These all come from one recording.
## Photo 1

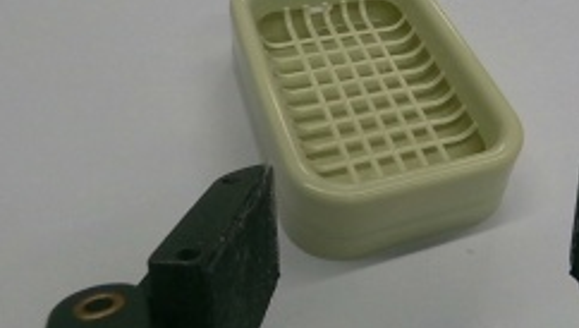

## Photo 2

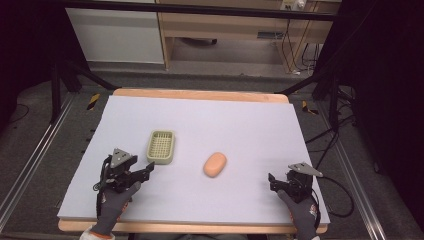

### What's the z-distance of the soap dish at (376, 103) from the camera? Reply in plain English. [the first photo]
I'd estimate 20.5 cm.

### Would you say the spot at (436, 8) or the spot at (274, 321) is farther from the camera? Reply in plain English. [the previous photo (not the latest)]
Farther: the spot at (436, 8)

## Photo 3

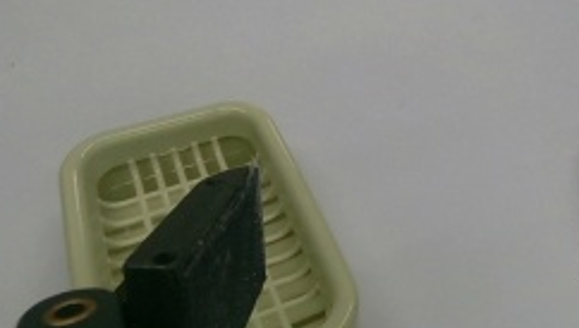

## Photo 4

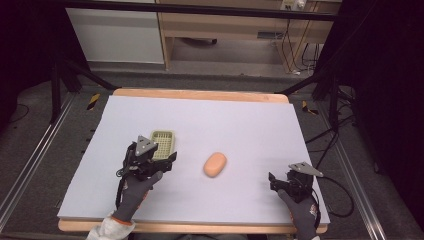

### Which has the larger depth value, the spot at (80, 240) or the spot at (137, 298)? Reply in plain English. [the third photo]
The spot at (80, 240) is deeper.

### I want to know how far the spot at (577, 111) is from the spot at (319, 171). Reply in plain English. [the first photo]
It's about 12.7 cm.

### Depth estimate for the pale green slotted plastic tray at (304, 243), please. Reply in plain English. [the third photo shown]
About 19.4 cm from the camera.

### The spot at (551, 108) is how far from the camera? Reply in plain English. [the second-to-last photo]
Around 26.8 cm.

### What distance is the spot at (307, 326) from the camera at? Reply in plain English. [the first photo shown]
It's roughly 16.4 cm from the lens.

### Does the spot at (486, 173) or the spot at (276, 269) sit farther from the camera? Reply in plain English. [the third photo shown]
Farther: the spot at (486, 173)

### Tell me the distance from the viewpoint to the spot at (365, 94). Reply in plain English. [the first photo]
That's 20.4 cm.

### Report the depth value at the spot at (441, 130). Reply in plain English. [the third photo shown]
Depth: 26.2 cm.

